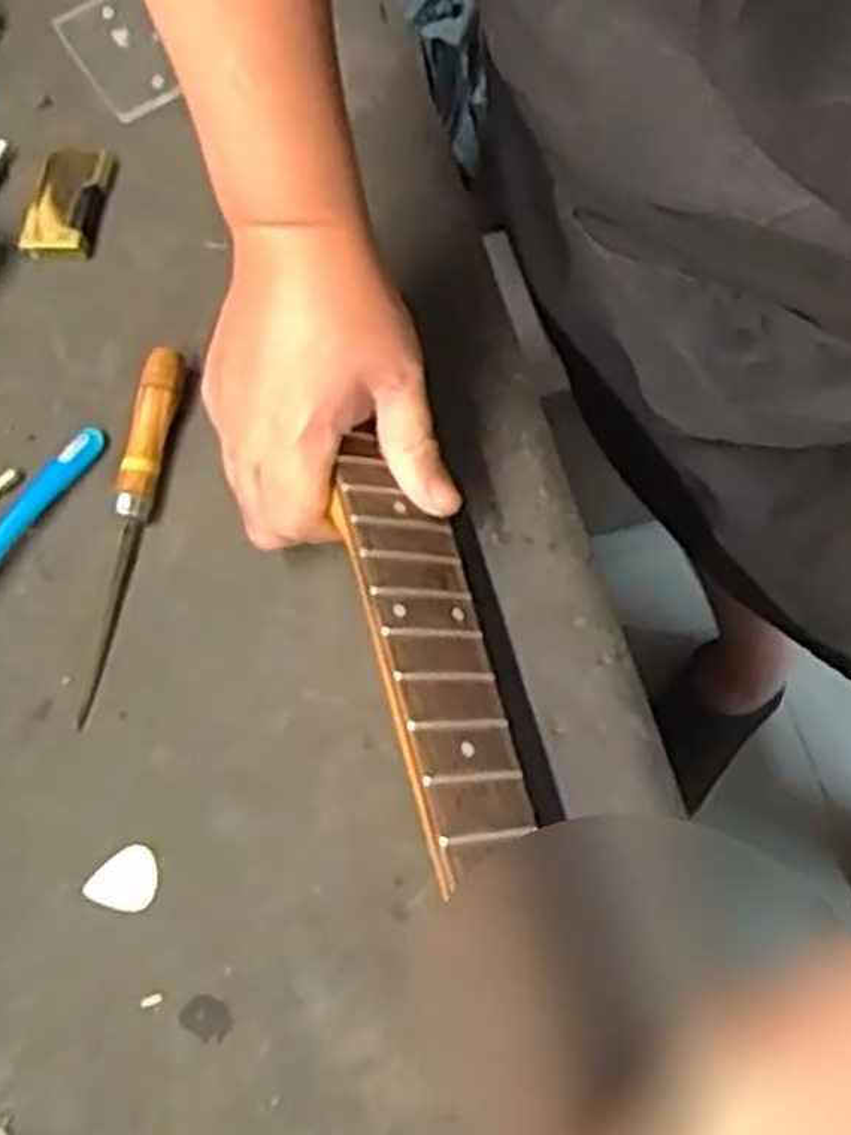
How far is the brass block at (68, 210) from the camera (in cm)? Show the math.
Endpoints: (83, 149), (51, 255)
Real size ~ 6.2 cm
Size in the image = sqrt((83 - 51)**2 + (255 - 149)**2) = 111 px
Focal length ~ 1100 px
Depth = focal length * real size / size in the image = 1100 * 6.2 / 111 = 61.4 cm
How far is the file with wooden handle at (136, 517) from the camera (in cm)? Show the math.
Endpoints: (170, 347), (77, 729)
Real size ~ 18.8 cm
Size in the image = sqrt((170 - 77)**2 + (729 - 347)**2) = 393 px
Depth = focal length * real size / size in the image = 1100 * 18.8 / 393 = 52.6 cm
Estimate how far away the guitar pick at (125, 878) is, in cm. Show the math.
Endpoints: (82, 887), (158, 887)
Real size ~ 3.2 cm
Size in the image = 158 - 82 = 76 px
Depth = focal length * real size / size in the image = 1100 * 3.2 / 76 = 46.3 cm
